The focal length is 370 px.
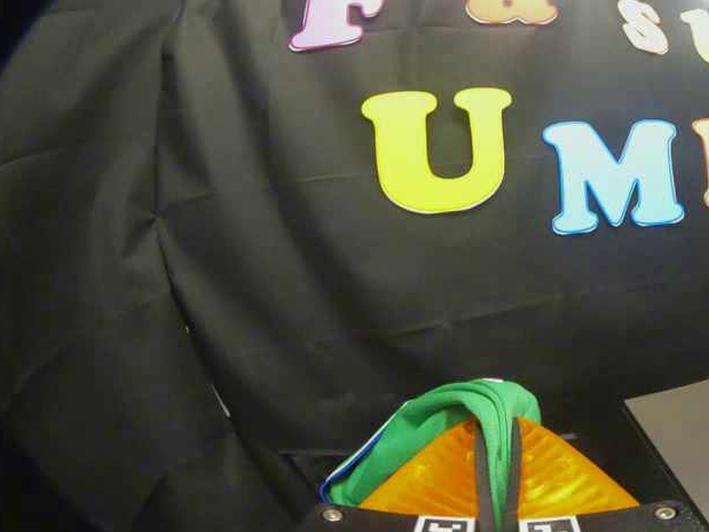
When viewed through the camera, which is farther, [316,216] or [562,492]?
[316,216]

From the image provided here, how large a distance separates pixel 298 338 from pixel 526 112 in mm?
772

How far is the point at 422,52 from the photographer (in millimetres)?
716

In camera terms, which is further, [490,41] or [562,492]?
[490,41]

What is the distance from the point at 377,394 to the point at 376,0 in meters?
1.075

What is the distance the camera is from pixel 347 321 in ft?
2.731

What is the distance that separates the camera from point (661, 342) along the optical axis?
74.8 cm

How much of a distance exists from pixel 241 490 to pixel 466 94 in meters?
1.180

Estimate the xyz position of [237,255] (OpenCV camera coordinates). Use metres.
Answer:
(-0.255, -0.025, 0.778)

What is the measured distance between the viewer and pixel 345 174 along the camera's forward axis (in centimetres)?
77.7

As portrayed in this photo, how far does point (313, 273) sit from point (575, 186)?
0.631 m

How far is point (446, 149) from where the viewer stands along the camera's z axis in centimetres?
75.7

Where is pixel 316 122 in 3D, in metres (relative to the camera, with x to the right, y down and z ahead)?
(-0.104, -0.341, 0.753)

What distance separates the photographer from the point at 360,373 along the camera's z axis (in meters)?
0.854

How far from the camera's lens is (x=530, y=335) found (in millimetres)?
802

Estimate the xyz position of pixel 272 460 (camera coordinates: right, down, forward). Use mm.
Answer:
(-279, 570, 871)

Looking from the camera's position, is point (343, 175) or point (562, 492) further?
point (343, 175)

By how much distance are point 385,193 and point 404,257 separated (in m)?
0.162

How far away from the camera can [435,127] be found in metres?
0.750

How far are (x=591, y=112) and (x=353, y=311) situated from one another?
76.6cm

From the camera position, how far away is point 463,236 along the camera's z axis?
30.92 inches
